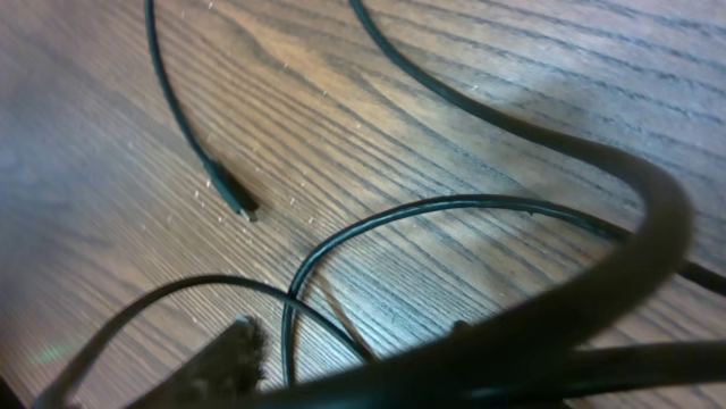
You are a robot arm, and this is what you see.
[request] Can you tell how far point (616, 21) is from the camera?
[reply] Approximately 11.2 cm.
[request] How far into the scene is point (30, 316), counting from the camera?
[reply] Approximately 29.3 cm.
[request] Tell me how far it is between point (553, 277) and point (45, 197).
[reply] Approximately 32.3 cm.
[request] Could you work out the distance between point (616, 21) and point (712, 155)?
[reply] Approximately 4.9 cm.
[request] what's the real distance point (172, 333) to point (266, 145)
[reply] Approximately 13.3 cm.
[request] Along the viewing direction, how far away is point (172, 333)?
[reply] Approximately 21.9 cm.
